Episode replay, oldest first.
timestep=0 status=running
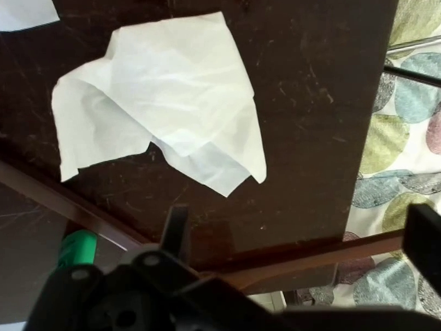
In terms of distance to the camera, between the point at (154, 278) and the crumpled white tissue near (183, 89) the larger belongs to the crumpled white tissue near (183, 89).
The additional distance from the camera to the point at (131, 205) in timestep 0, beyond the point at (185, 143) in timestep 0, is 58 mm.
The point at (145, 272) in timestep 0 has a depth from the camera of 110 mm.
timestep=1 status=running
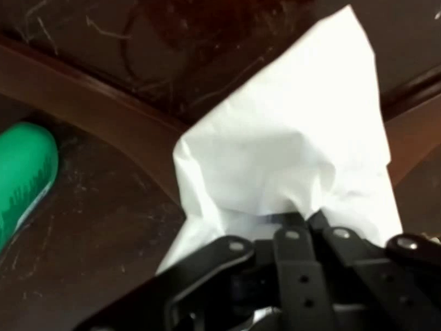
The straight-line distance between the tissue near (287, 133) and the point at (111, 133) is 74 mm.
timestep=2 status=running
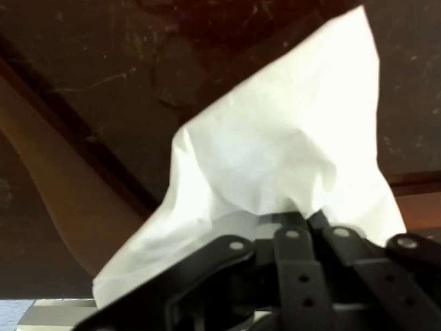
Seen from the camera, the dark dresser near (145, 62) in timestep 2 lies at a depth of 167 mm.
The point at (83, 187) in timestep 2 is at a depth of 178 mm.
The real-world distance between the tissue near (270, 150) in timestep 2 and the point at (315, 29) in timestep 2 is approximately 58 mm.
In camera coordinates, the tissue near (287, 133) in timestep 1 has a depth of 132 mm.
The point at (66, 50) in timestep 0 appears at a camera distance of 277 mm.
